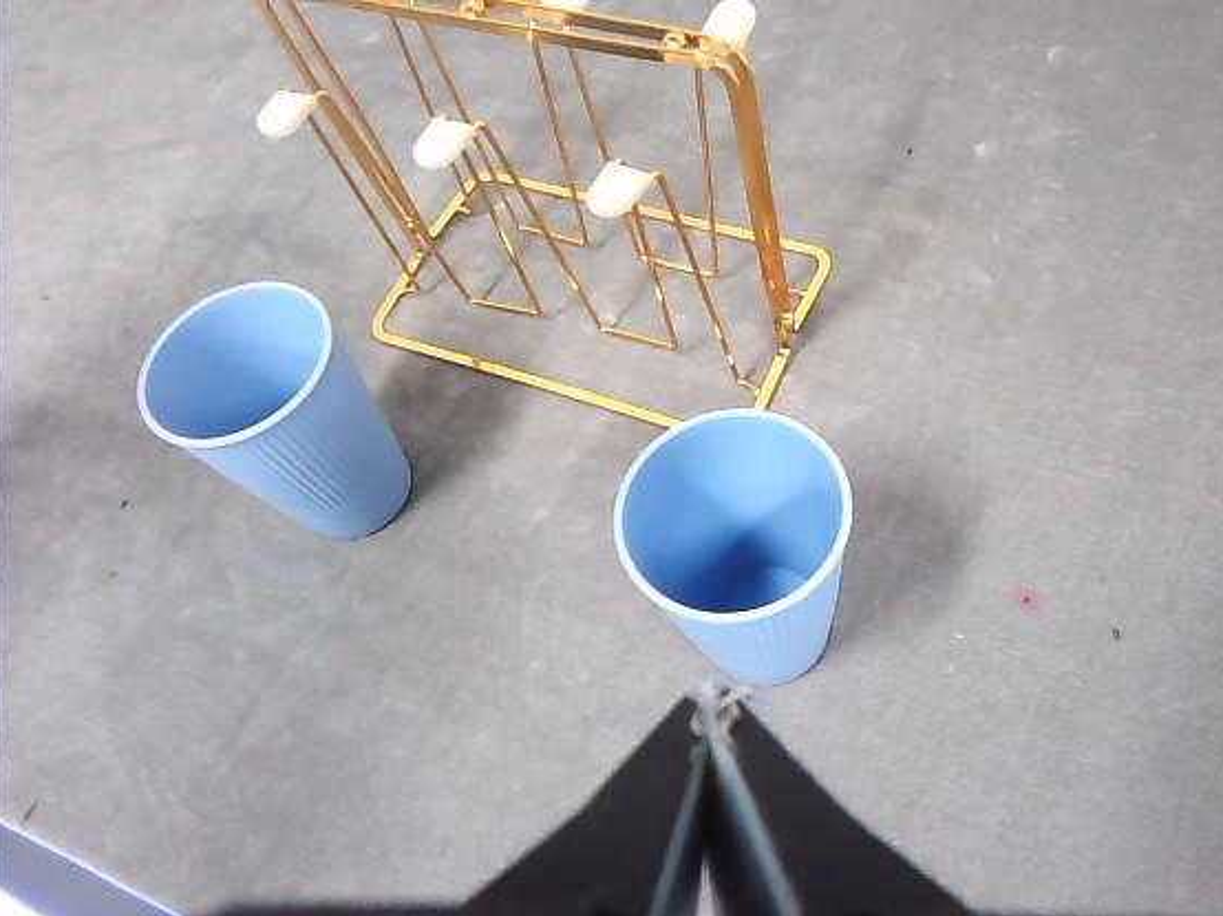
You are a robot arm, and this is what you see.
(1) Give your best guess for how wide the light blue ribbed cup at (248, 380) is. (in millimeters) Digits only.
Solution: 75
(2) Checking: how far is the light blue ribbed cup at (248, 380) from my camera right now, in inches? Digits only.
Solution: 18
